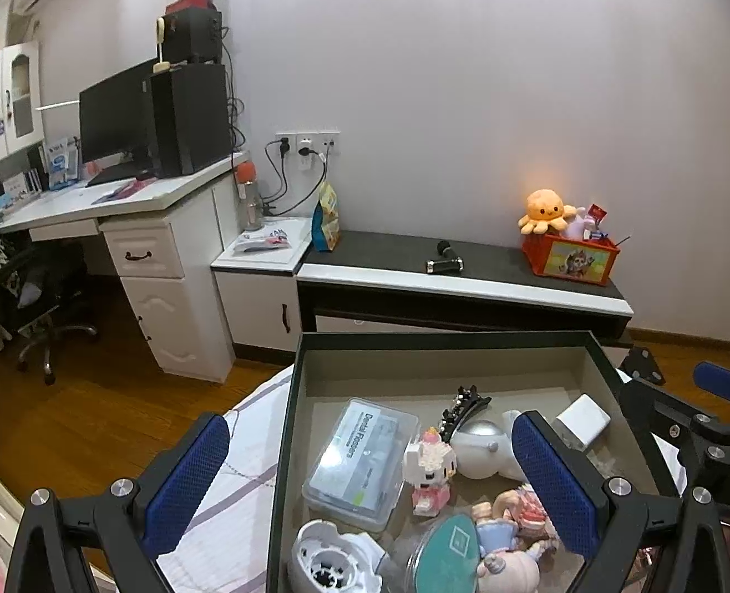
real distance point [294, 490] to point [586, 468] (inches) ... 7.5
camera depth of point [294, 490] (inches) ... 7.8
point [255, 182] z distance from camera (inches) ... 46.1
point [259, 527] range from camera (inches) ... 7.5
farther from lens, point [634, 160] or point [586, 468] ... point [634, 160]
